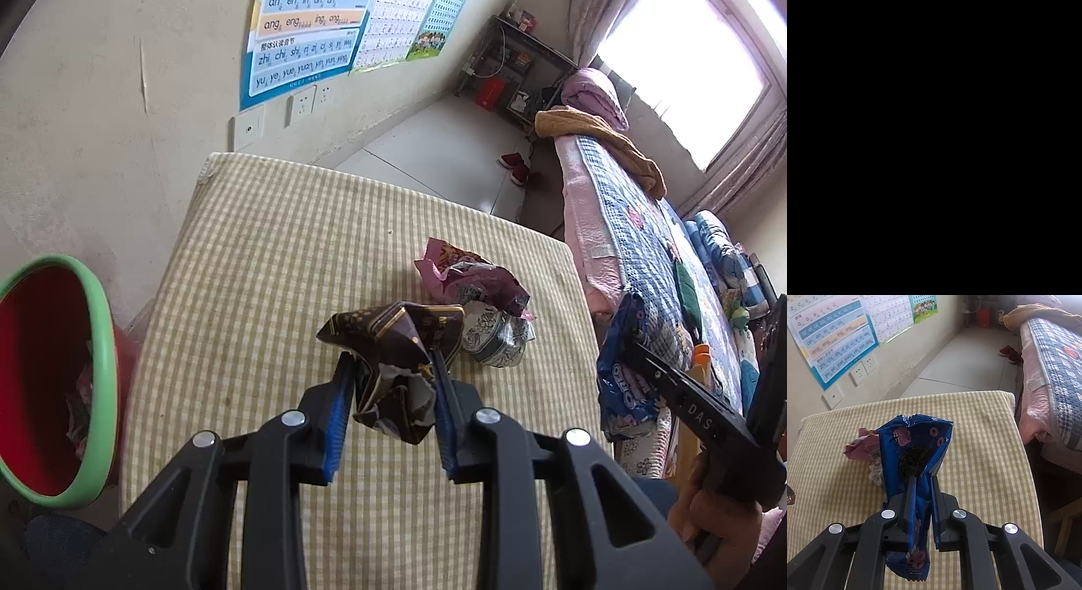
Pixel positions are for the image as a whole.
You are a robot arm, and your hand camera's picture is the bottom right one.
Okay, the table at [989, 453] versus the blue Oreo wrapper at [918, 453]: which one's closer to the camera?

In this photo, of the table at [989, 453] and the blue Oreo wrapper at [918, 453], the one closer to the camera is the blue Oreo wrapper.

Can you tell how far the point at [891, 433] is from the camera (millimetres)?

The distance from the camera to the point at [891, 433] is 124 millimetres.

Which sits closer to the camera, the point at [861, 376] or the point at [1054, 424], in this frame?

Measured from the camera, the closer of the point at [861, 376] and the point at [1054, 424] is the point at [1054, 424].

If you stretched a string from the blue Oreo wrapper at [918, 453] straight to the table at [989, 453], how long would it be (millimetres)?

Measured point to point, the blue Oreo wrapper at [918, 453] and the table at [989, 453] are 186 millimetres apart.

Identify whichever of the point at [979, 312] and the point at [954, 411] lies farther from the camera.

In terms of distance to the camera, between the point at [979, 312] and the point at [954, 411] the larger belongs to the point at [979, 312].

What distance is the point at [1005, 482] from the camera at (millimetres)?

From the lens, the point at [1005, 482] is about 244 millimetres away.

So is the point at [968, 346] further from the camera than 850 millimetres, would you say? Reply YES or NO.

YES

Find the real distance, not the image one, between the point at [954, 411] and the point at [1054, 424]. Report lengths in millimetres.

The Euclidean distance from the point at [954, 411] to the point at [1054, 424] measures 205 millimetres.

